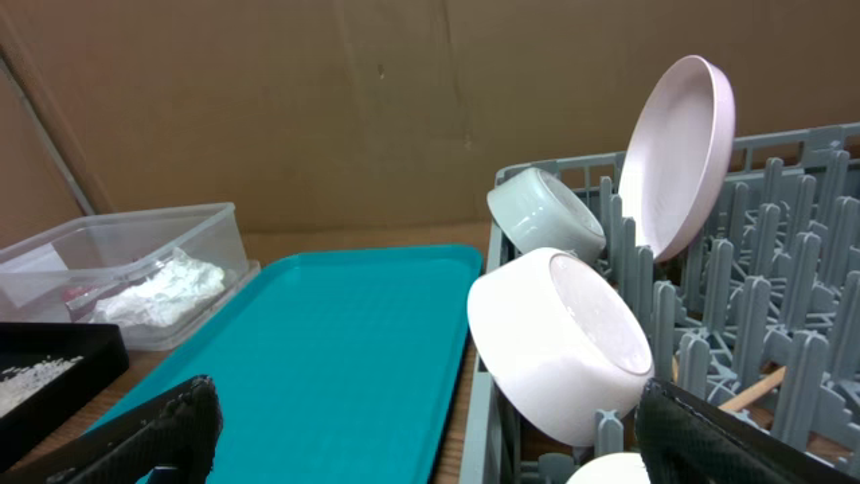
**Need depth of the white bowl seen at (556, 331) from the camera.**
0.22 m

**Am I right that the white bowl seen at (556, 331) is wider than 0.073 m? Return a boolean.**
true

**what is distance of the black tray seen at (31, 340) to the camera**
0.52 m

